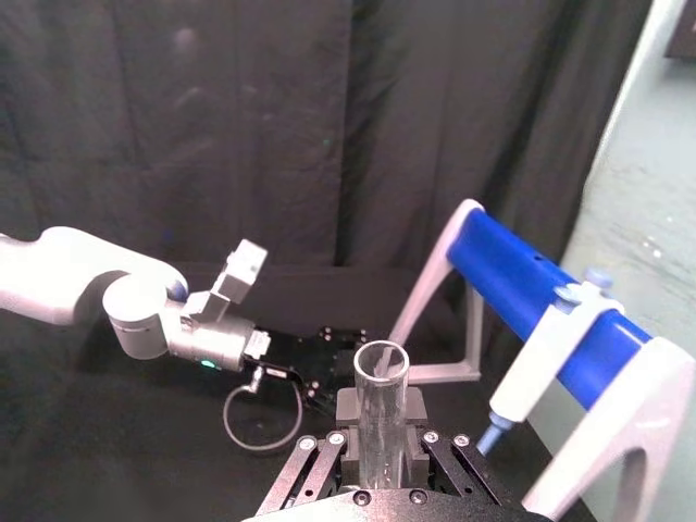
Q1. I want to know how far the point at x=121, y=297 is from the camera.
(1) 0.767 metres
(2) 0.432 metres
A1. (2) 0.432 metres

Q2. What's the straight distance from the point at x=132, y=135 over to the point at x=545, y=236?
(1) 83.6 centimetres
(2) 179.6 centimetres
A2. (1) 83.6 centimetres

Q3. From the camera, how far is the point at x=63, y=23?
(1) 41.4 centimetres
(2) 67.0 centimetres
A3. (2) 67.0 centimetres

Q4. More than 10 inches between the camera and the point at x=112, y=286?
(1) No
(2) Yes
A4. (2) Yes

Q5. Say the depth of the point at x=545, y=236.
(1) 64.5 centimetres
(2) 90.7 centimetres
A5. (2) 90.7 centimetres

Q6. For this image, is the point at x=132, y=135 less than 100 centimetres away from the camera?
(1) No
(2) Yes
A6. (2) Yes

